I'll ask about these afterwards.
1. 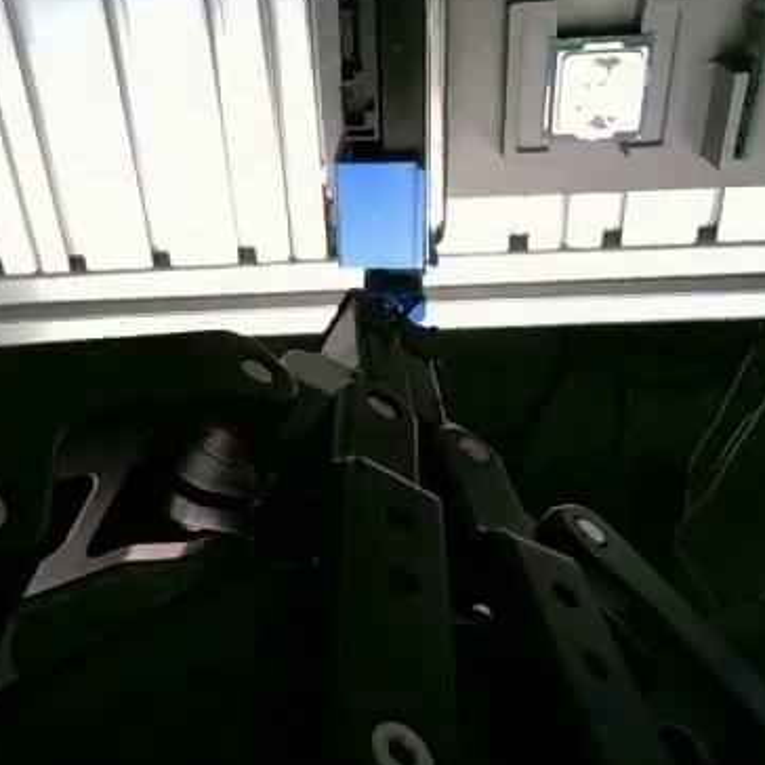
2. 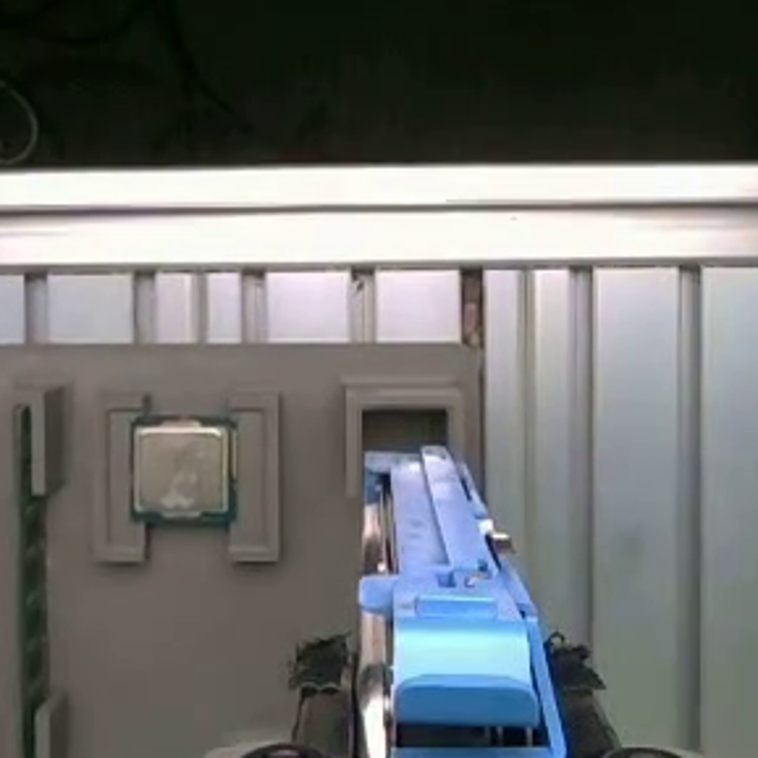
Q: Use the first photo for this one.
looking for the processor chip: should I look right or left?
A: Right.
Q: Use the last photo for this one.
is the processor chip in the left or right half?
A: Left.
